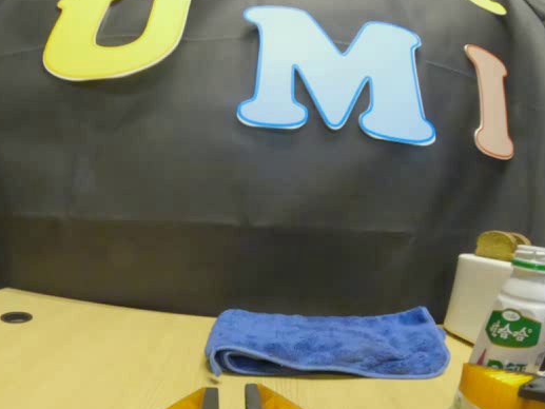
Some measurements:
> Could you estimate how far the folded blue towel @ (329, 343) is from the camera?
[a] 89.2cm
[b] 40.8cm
b
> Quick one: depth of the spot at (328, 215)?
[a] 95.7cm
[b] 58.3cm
b
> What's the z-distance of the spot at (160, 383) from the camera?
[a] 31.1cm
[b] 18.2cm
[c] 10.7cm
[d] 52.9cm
a
